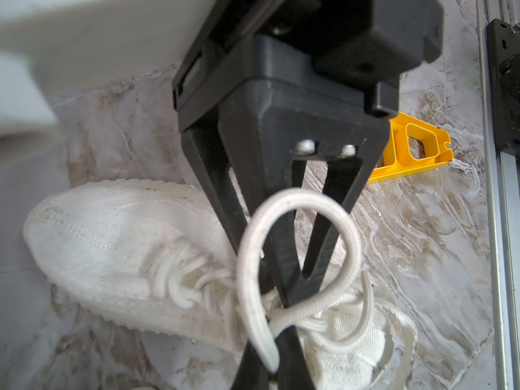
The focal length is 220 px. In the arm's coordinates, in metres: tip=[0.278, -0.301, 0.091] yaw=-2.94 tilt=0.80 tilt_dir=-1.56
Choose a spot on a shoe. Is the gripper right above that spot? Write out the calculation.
Shoe: pixel (128, 242)
Where the gripper would land: (254, 305)
Gap right in the picture: about -0.081 m
Gap up in the picture: about 0.038 m
Picture right, in the arm's axes = (cos(yaw), sin(yaw)) = (cos(-2.94), sin(-2.94)) = (-0.980, -0.200)
Picture up, in the arm's axes = (-sin(yaw), cos(yaw)) = (0.200, -0.980)
Move = gap right * picture right + gap up * picture up = -0.081 * (-0.980, -0.200) + 0.038 * (0.200, -0.980) = (0.087, -0.021) m
Target = tip + move = (0.278, -0.301) + (0.087, -0.021) = (0.365, -0.322) m
Length of the move = sqrt(0.087^2 + (-0.021)^2) = 0.089 m
Lined up (within 0.02 m)? 0.089 >= 0.02, so no
